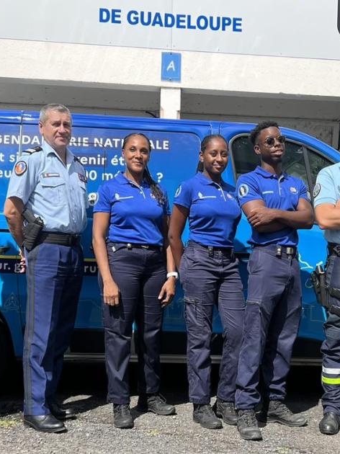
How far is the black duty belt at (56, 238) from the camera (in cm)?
369.9
